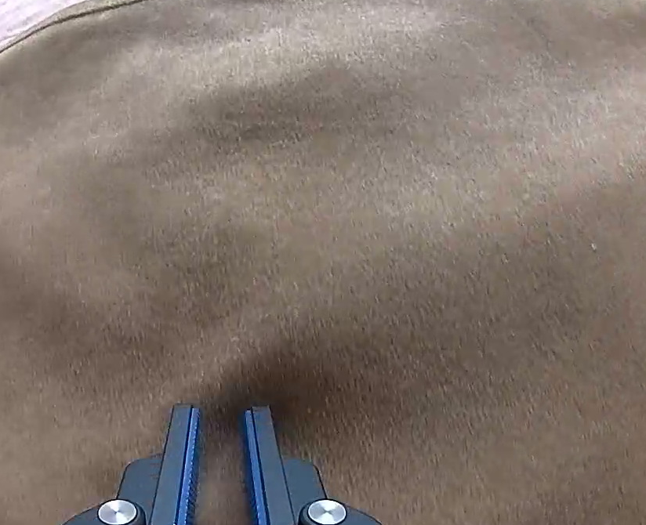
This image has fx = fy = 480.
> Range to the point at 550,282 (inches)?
5
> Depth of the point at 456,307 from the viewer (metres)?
0.13
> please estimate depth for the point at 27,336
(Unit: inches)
5
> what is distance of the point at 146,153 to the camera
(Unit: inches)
6
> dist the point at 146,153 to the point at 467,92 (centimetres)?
11
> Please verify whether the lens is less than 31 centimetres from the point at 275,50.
Yes.
